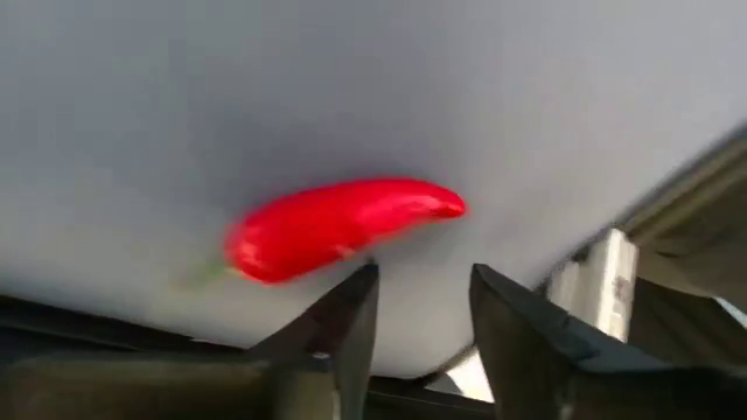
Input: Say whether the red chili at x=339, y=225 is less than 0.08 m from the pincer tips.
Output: Yes.
